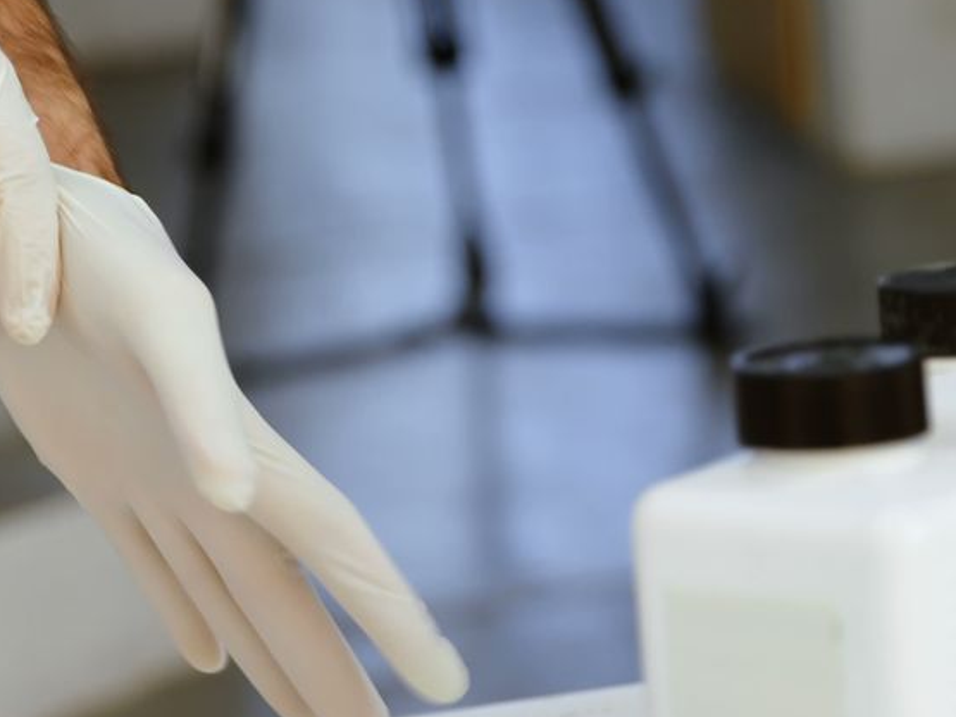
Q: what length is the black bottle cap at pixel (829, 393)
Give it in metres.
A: 0.048 metres
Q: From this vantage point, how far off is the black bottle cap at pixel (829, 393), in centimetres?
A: 87.7 centimetres
